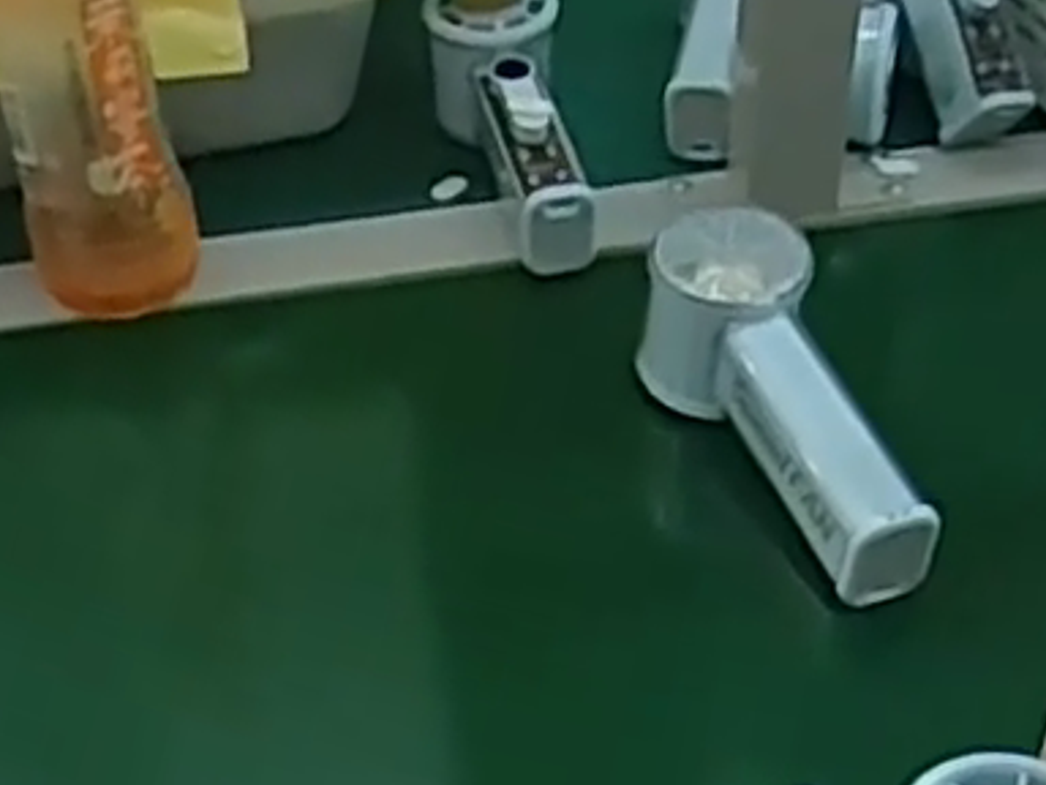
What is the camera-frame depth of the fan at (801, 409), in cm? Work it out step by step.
Edge pixels: (680, 216), (865, 607)
Actual span across the view ≈ 14.7 cm
Span in the image = √((865 - 680)² + (607 - 216)²) = 433 px
Focal length ≈ 1670 px
Depth = focal length · actual span / span in the image = 1670 · 14.7 / 433 = 56.7 cm
